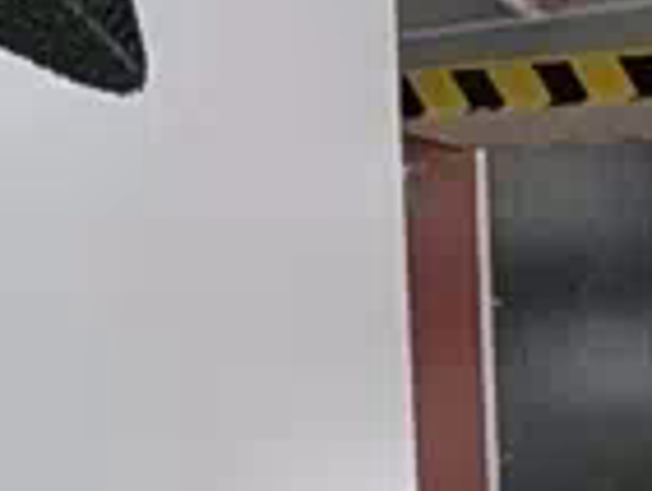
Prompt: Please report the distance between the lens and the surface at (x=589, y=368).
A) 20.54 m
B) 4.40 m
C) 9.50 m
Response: B) 4.40 m

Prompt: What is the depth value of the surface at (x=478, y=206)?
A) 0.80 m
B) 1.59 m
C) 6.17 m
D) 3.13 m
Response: D) 3.13 m

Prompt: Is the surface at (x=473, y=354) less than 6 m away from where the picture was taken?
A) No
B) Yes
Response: B) Yes

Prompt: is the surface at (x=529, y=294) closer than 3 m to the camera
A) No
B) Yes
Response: A) No

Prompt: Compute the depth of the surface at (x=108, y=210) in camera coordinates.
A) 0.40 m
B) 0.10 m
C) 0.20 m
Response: A) 0.40 m

